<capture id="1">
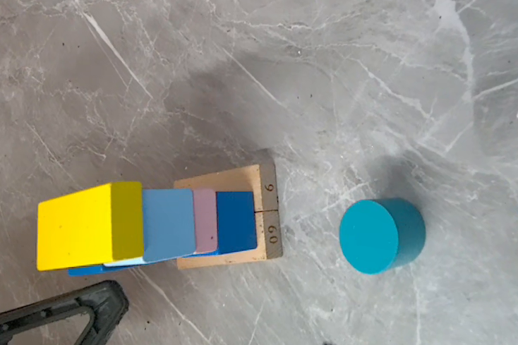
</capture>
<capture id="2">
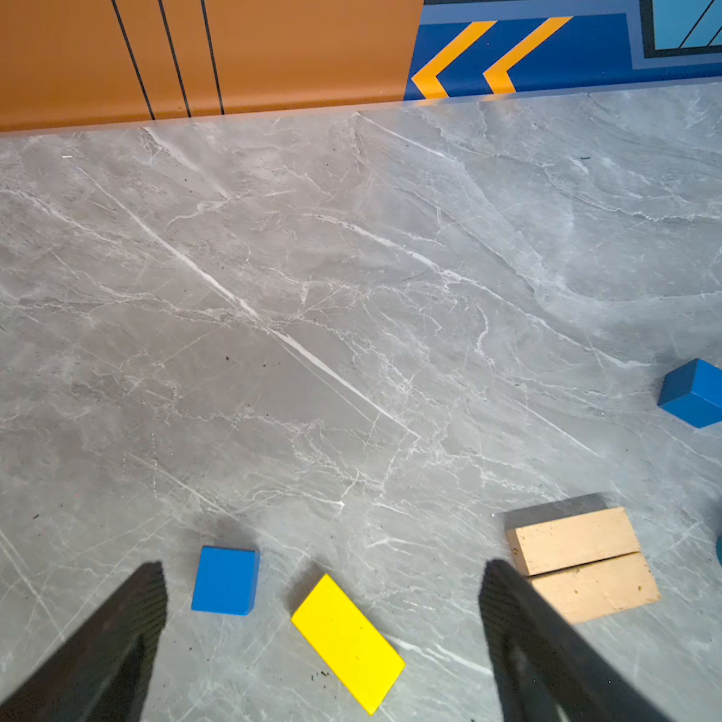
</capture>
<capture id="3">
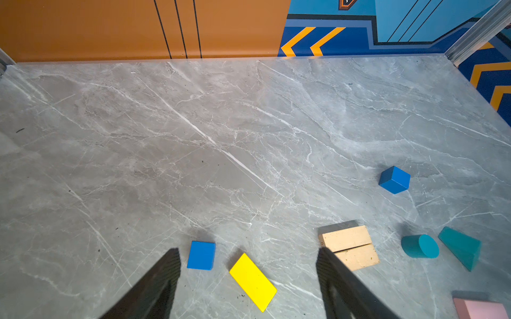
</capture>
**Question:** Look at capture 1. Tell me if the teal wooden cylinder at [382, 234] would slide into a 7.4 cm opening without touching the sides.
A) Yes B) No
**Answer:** A)

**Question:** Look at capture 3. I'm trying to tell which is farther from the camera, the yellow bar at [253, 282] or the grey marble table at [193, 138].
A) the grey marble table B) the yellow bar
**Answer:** A)

